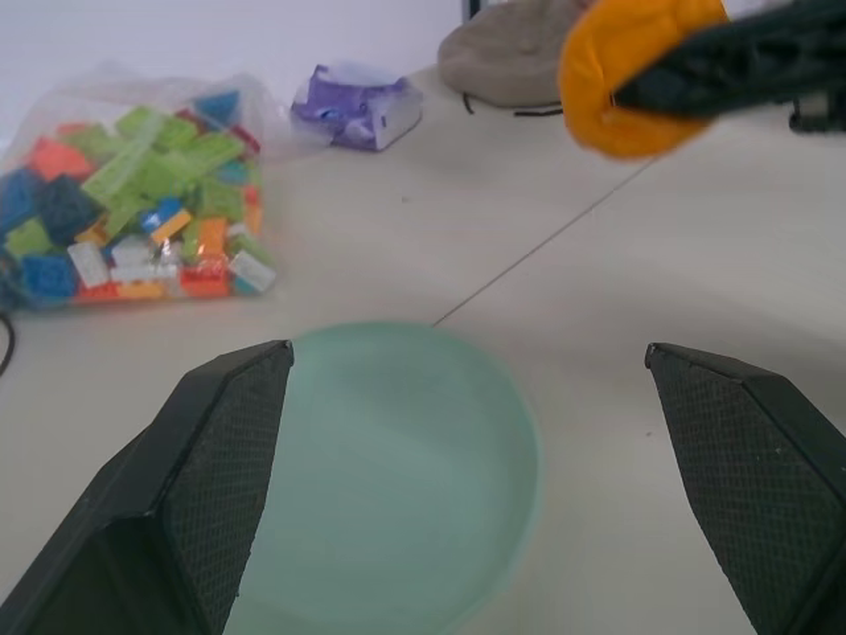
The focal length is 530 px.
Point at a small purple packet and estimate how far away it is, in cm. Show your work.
Location: (358, 107)
Endpoints: (300, 89), (412, 126)
Span in pixels = sqrt((412 - 300)^2 + (126 - 89)^2) = 118 px
True span ≈ 13.6 cm
Depth = focal length * true span / span in pixels = 530 * 13.6 / 118 = 61.1 cm
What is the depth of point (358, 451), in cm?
28.2
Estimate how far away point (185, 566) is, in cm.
6.0
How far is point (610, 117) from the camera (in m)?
0.18
